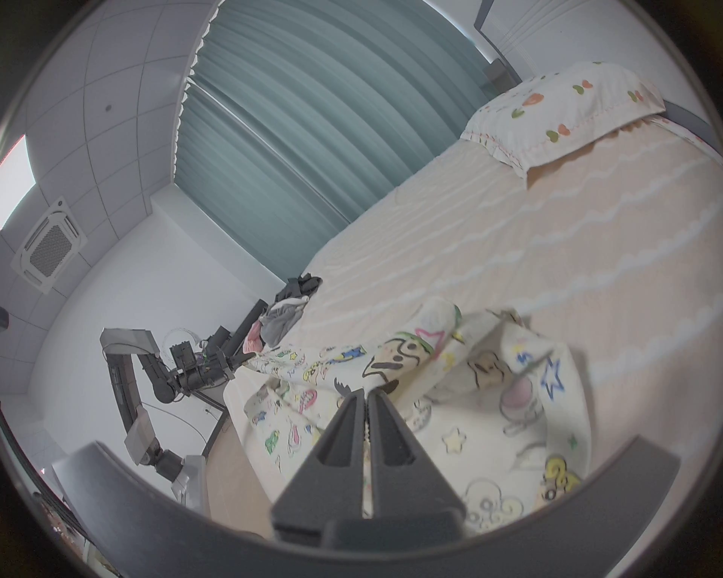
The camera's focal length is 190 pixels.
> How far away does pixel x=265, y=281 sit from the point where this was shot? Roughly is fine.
Approximately 273 cm.
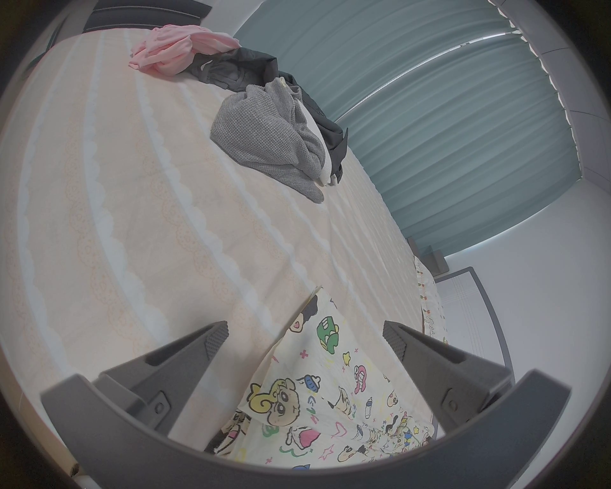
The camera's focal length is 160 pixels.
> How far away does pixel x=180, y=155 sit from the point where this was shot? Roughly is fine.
Approximately 15 cm.
